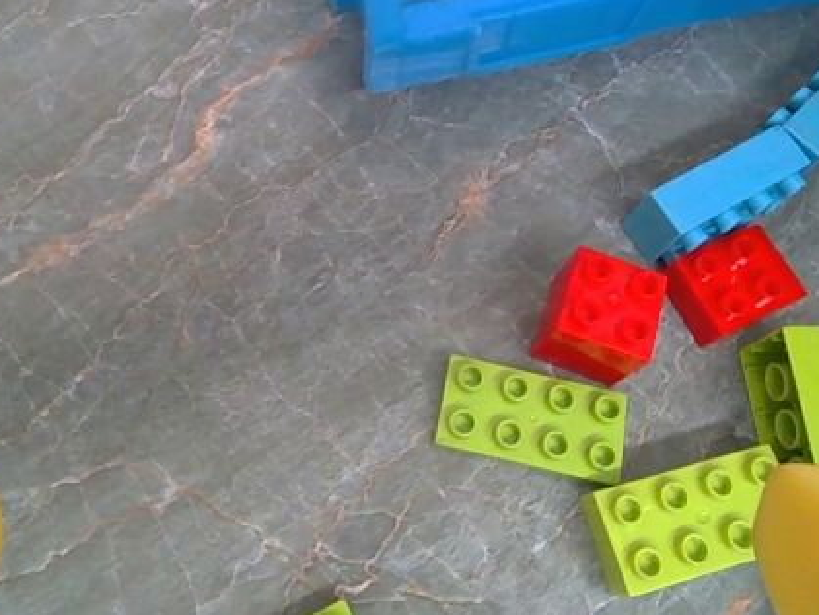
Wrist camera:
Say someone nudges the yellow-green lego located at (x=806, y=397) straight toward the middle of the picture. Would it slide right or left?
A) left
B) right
A) left
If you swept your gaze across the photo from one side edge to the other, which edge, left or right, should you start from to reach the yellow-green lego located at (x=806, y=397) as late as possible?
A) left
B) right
A) left
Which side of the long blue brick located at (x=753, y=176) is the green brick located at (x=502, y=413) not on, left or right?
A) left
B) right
B) right
